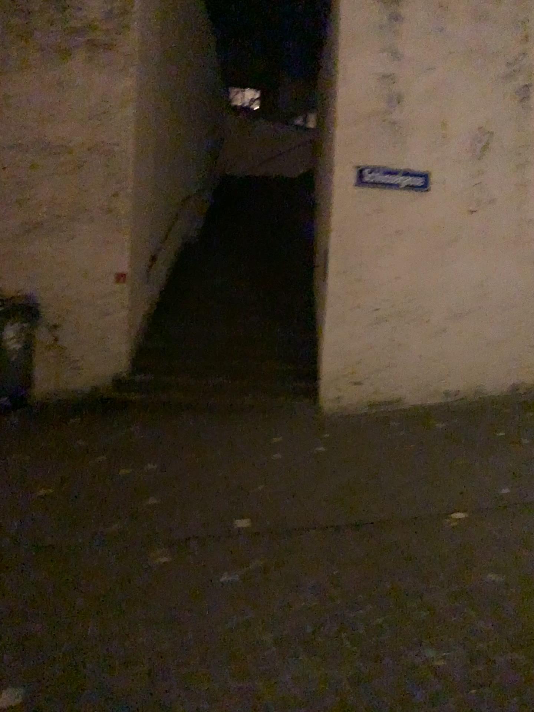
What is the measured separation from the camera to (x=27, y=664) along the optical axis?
2295 mm

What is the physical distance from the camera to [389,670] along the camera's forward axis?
2.29 metres

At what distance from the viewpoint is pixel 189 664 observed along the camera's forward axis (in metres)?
2.32

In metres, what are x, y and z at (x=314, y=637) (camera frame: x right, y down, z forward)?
(0.21, 1.23, 2.51)

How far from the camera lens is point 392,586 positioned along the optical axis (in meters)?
2.95

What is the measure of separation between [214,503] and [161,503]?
0.37 meters

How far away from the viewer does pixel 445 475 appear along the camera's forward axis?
4680 millimetres

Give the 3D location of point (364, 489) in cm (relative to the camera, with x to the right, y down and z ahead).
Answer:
(74, 106, 442)

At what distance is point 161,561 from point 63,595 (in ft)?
1.81

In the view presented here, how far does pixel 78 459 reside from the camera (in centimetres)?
498

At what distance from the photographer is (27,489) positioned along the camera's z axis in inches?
170

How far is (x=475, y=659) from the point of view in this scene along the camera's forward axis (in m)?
2.38

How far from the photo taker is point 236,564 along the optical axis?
3.20 metres

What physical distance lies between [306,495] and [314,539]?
0.76 metres

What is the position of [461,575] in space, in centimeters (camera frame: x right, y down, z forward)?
(102, 118, 308)
